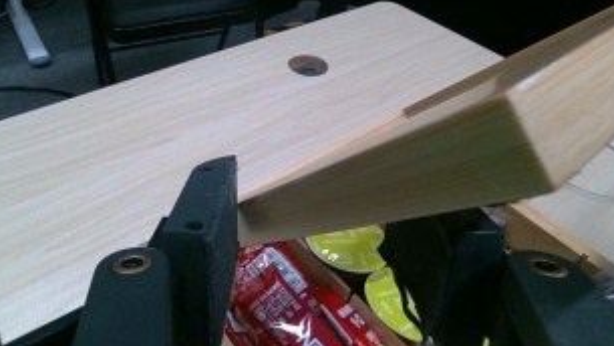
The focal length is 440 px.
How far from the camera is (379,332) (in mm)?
228

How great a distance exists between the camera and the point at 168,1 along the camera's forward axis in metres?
1.082

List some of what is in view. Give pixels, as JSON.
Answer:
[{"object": "raised lid", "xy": [496, 133]}]

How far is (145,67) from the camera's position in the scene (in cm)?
157.6

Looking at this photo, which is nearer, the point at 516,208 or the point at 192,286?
the point at 192,286

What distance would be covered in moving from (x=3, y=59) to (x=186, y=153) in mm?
1590

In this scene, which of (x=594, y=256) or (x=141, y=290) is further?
(x=594, y=256)

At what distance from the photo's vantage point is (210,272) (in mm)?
74

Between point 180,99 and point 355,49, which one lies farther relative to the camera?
point 355,49

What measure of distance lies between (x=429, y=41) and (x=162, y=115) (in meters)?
0.394

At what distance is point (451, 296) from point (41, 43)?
191.3 cm

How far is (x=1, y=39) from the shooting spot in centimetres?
164.2

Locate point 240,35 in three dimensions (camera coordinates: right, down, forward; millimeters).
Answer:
(-273, -562, 1767)

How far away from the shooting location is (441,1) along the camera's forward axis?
1297 millimetres

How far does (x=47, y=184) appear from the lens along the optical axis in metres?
0.360

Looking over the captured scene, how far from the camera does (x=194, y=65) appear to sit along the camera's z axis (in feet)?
1.697

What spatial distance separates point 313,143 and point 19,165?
0.272 meters

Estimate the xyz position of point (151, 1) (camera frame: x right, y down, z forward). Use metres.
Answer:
(-0.391, -0.434, 1.073)
